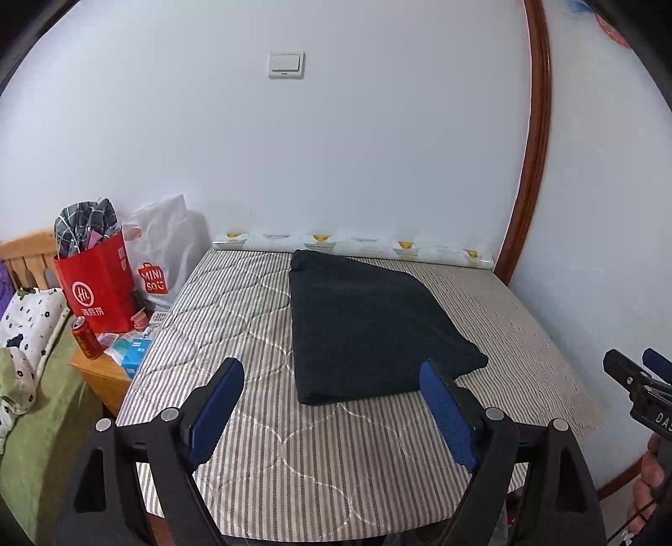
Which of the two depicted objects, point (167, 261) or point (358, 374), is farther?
point (167, 261)

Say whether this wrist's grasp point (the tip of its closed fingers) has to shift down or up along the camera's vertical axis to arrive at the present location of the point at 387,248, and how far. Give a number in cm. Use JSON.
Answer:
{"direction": "up", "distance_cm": 15.2}

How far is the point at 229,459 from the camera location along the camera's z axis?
24.0 cm

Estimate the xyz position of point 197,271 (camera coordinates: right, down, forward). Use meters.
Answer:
(-0.323, -0.046, 0.561)

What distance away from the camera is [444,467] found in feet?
0.827

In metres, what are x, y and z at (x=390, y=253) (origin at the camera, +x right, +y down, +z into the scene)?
(0.161, -0.104, 0.700)

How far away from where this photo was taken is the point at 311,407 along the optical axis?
0.320 meters

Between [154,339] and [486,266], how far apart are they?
92.2 cm

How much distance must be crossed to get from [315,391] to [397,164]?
0.596 metres

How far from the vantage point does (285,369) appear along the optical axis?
1.219 ft

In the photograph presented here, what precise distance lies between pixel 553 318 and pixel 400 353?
629 millimetres

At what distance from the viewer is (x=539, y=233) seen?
0.628 metres

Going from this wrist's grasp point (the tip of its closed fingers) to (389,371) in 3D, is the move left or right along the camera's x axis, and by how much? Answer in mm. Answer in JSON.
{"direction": "right", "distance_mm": 74}

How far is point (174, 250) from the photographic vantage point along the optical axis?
58.7 centimetres

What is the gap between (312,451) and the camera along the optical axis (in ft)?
0.876

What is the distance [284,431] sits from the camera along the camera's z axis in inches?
11.23

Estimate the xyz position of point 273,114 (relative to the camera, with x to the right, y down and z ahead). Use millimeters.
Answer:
(-146, -441, 523)

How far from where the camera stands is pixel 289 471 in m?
0.242

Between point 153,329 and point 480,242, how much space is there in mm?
1040

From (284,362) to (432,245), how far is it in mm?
580

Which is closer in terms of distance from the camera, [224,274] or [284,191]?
[224,274]

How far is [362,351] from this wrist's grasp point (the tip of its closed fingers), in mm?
211

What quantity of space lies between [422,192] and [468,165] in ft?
0.579

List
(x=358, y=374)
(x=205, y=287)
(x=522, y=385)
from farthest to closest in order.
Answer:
(x=205, y=287) > (x=522, y=385) > (x=358, y=374)

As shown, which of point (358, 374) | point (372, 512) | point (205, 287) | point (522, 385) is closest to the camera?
point (372, 512)

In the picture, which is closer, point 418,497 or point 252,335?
point 418,497

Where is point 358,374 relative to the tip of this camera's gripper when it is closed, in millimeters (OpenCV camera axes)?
(33, 69, 180)
